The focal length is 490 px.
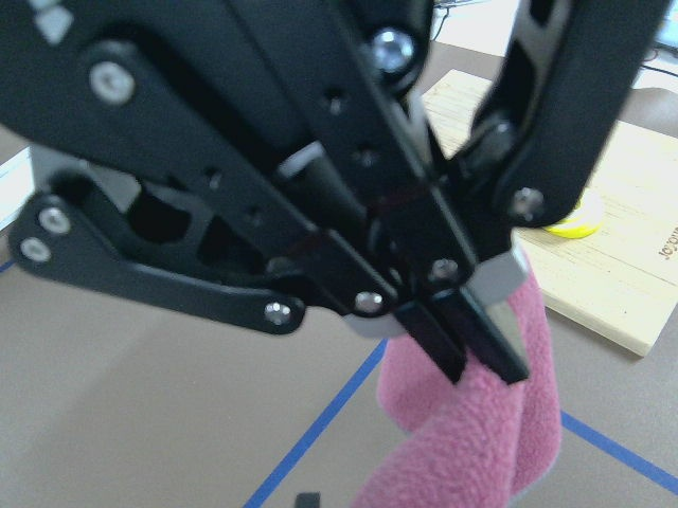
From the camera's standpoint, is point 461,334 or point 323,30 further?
point 461,334

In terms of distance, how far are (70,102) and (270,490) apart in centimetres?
34.0

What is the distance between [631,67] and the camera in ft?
0.219

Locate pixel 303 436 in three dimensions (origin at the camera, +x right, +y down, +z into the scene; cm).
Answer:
(-2.8, 14.0, 37.1)

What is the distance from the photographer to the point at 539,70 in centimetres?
7.3

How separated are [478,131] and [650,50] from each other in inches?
1.27

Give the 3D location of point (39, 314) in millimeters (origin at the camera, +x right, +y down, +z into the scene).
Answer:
(-301, 63, 490)

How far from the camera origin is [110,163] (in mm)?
79

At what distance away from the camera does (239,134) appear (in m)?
0.074

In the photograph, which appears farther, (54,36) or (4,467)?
(4,467)

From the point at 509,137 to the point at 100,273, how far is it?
78 mm

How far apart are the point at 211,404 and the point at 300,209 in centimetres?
35.7

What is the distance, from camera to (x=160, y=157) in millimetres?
74

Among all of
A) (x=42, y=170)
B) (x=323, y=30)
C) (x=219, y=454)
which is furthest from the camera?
(x=219, y=454)

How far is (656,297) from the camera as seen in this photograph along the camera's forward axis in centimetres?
38.2

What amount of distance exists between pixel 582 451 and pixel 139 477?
32.1 cm

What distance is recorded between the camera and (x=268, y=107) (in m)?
0.073

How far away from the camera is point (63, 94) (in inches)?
2.76

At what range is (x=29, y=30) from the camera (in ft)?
0.213

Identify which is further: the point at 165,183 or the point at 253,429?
the point at 253,429

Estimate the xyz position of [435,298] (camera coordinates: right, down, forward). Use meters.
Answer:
(0.019, 0.009, 0.098)

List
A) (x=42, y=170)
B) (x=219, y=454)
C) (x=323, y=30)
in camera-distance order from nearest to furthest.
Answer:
1. (x=323, y=30)
2. (x=42, y=170)
3. (x=219, y=454)

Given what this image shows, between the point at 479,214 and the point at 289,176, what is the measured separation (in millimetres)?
35
